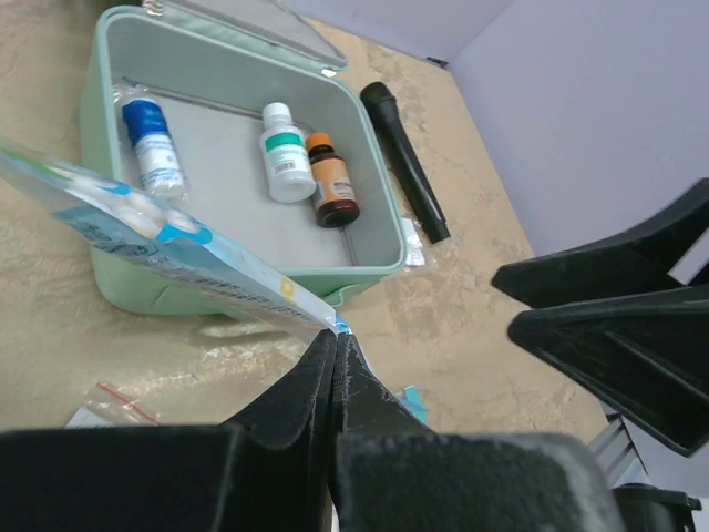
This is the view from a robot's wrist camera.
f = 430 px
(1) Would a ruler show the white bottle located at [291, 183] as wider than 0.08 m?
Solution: no
